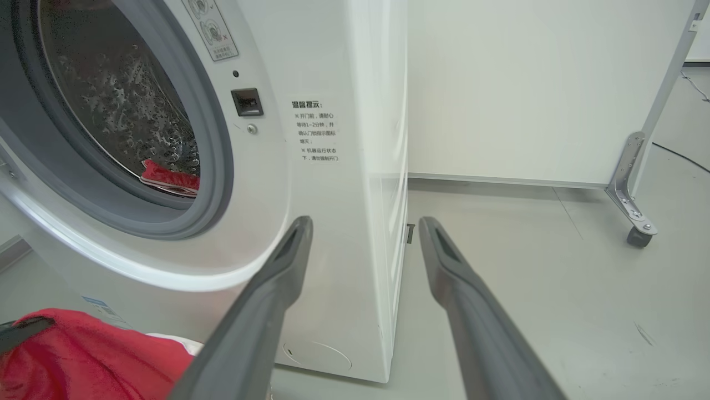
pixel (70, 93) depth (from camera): 35 cm
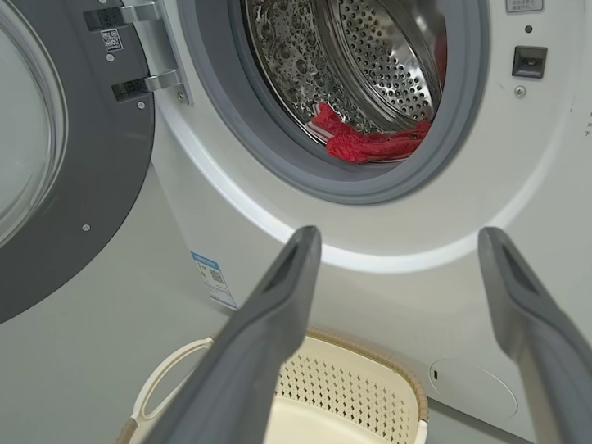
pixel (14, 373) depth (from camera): 72 cm
